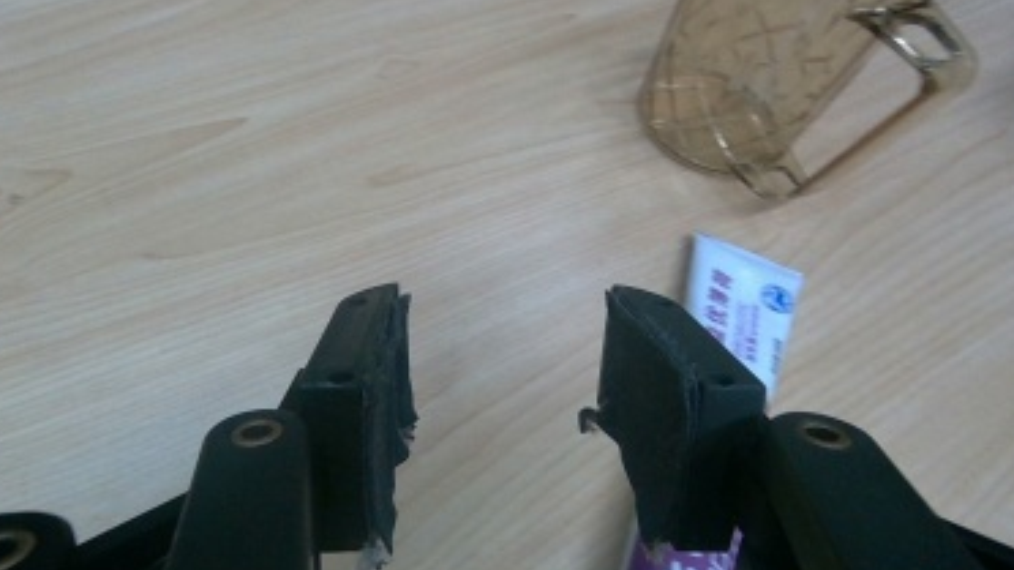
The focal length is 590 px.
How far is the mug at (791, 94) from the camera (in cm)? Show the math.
Actual size ≈ 10.9 cm
Opposite edges: (641, 94), (933, 94)
Size in pixels = 933 - 641 = 292 px
Depth = focal length * actual size / size in pixels = 590 * 10.9 / 292 = 22.0 cm
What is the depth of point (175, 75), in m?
0.263
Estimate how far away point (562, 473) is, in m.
0.198
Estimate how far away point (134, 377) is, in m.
0.200
